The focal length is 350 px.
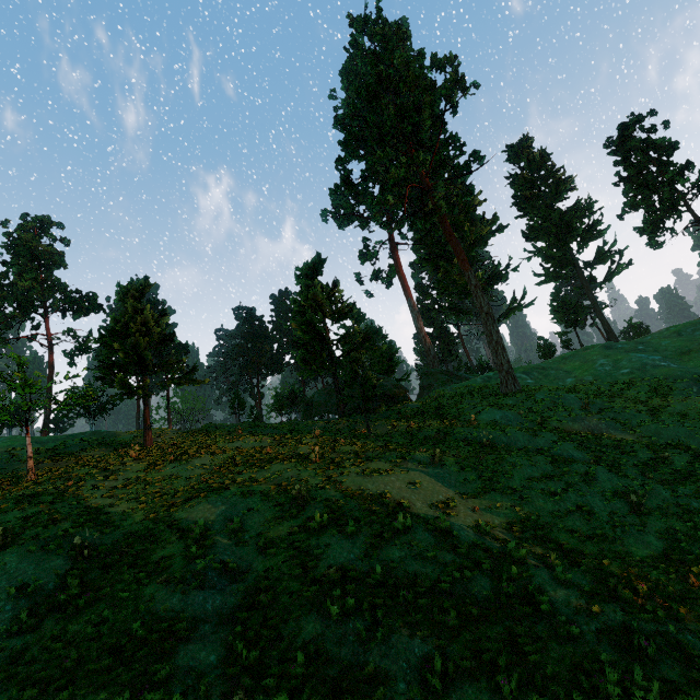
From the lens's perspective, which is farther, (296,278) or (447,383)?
(447,383)

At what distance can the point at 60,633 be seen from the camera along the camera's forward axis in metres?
7.98

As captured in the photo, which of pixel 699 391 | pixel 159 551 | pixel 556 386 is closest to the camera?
pixel 159 551

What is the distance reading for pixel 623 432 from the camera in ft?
74.8

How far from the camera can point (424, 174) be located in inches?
1444

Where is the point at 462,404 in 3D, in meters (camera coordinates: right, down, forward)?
(9.43, 4.55, 29.44)

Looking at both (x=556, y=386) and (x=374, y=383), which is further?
(x=556, y=386)

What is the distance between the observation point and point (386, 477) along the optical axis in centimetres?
1538

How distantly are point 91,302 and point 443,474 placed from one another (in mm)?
55422

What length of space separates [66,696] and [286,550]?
5.28 meters

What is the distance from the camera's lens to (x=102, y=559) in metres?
10.5

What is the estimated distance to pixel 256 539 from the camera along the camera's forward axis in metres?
11.4

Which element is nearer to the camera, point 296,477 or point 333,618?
point 333,618

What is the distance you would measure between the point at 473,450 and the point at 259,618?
1395cm

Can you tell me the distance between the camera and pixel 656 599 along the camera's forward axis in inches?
370

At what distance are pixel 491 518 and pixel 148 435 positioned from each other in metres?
24.7

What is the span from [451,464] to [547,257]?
46992mm

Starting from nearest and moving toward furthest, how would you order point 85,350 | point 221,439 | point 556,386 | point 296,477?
point 296,477
point 221,439
point 556,386
point 85,350

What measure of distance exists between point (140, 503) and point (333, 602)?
9965mm

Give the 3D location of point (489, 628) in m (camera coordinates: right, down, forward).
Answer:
(3.05, 6.10, 7.66)

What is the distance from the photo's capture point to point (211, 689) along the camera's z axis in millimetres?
6586

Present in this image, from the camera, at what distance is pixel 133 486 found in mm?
15672

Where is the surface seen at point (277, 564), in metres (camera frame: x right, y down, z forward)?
(-2.09, 6.16, 10.04)
